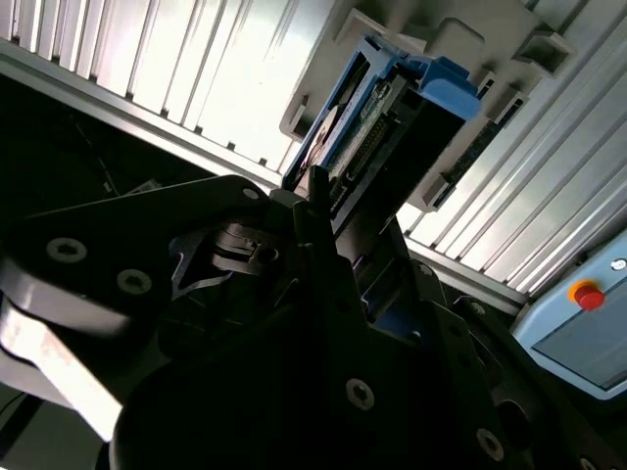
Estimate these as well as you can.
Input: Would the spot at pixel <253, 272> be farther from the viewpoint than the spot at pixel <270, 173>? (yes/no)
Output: no
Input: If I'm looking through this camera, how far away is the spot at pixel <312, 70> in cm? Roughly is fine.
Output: I'd estimate 39 centimetres.
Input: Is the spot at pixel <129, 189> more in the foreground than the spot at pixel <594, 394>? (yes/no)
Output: no
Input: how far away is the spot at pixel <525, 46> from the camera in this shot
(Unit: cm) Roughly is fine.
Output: The spot at pixel <525, 46> sits about 36 centimetres away.
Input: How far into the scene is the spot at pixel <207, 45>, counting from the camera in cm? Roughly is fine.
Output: 39 centimetres, roughly.
